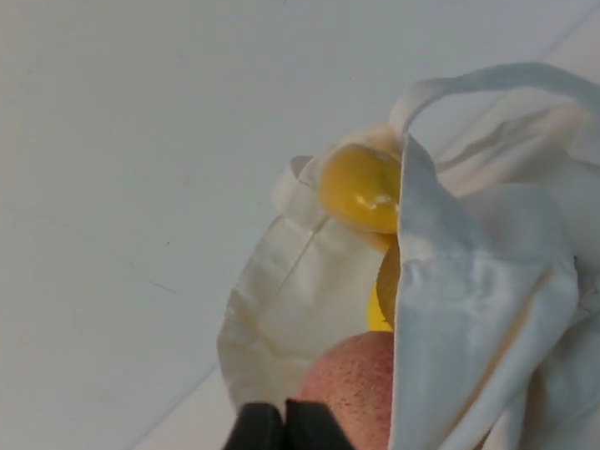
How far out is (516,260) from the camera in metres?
0.256

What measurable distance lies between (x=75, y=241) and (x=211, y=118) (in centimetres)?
16.1

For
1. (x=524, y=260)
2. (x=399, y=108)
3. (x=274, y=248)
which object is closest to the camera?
(x=524, y=260)

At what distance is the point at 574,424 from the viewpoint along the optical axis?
271mm

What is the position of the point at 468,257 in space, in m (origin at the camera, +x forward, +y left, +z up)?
(0.255, -0.056, -0.011)

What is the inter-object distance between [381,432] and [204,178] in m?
0.337

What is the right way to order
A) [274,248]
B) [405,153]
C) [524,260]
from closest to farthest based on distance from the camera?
[524,260], [405,153], [274,248]

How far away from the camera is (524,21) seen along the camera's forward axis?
542mm

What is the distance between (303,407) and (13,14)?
48.7 cm

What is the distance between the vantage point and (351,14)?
1.752 feet

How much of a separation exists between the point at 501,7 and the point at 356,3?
9.9cm

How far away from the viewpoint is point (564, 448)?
257mm

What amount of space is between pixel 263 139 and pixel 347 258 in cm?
16.1

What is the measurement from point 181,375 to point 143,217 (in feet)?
0.574

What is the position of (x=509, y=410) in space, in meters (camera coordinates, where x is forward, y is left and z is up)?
(0.264, -0.072, -0.064)

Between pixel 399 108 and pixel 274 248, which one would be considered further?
pixel 274 248

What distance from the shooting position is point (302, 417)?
10.7 centimetres

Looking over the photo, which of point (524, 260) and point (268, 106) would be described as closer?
point (524, 260)

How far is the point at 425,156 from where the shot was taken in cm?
30.7

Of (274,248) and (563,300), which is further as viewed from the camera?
(274,248)

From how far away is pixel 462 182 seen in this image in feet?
1.728

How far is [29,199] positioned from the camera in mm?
599

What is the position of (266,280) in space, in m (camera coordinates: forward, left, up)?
(0.453, 0.020, -0.033)
